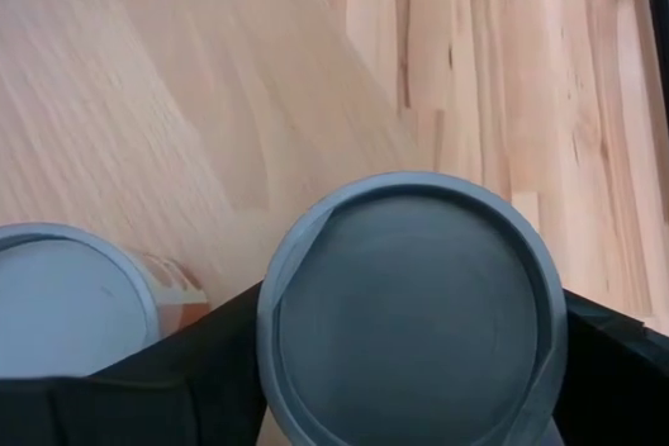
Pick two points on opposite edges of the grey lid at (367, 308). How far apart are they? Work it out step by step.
Physical span ≈ 6.3 cm
Opposite edges: (259, 308), (564, 308)
Span in pixels = 564 − 259 = 305 px
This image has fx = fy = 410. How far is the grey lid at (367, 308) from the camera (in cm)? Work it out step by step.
Depth = focal length × physical span / span in pixels = 410 × 6.3 / 305 = 8.5 cm
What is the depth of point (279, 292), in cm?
8.9
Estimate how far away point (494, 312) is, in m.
0.092
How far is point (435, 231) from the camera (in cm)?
9.4
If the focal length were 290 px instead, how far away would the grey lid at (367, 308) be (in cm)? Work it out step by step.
Depth = focal length × physical span / span in pixels = 290 × 6.3 / 305 = 6.0 cm
